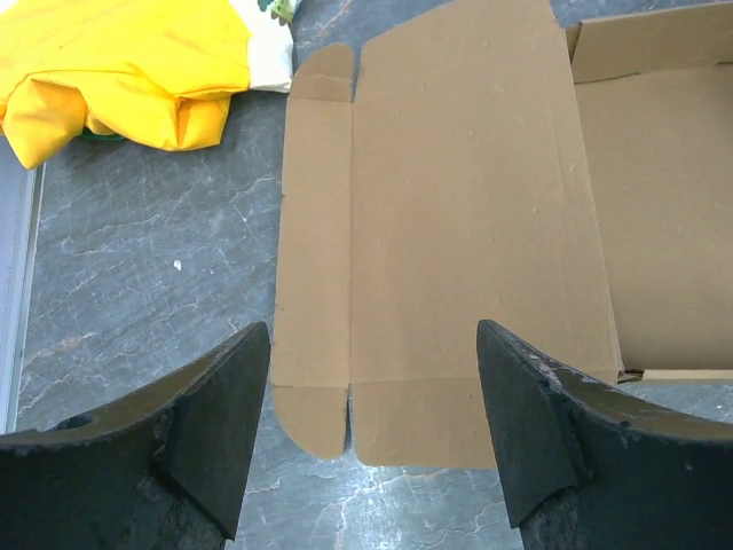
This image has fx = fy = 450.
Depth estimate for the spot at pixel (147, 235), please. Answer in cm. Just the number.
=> 40.6
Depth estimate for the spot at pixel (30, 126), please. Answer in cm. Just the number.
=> 36.7
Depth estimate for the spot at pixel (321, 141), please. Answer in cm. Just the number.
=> 37.5
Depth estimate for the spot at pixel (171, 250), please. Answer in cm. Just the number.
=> 39.7
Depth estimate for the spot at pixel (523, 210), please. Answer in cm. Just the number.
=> 28.3
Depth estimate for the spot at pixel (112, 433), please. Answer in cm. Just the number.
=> 6.6
